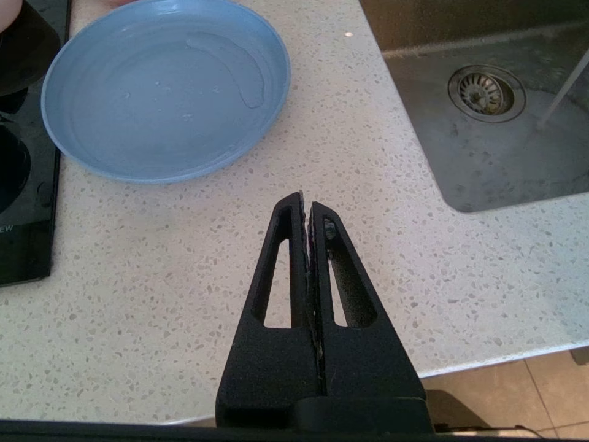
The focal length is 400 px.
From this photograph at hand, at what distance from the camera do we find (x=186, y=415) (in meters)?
0.24

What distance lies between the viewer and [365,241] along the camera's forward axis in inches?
11.27

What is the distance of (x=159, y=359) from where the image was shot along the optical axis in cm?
25.0

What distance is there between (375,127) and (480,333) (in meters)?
0.17

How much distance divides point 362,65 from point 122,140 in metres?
0.22

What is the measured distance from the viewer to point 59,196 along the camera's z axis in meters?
0.30

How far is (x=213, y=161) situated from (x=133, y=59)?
158 millimetres

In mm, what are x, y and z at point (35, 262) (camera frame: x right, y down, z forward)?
(-187, 30, 270)

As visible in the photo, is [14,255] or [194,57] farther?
[194,57]

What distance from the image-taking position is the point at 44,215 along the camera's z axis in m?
0.29

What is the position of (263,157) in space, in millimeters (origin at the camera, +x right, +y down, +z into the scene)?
(-26, -51, 318)

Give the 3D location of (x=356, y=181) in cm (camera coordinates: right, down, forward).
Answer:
(4.6, -3.0, 30.8)

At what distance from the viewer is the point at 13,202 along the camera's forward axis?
0.961ft

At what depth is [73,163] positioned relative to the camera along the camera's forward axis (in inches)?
12.36

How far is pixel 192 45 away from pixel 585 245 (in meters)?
0.36

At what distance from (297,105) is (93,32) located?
8.24 inches

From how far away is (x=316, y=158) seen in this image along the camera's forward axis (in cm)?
31.8

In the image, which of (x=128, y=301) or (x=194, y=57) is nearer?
(x=128, y=301)

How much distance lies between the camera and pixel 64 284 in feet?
0.88

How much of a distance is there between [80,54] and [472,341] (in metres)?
0.40

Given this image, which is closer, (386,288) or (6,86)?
(386,288)
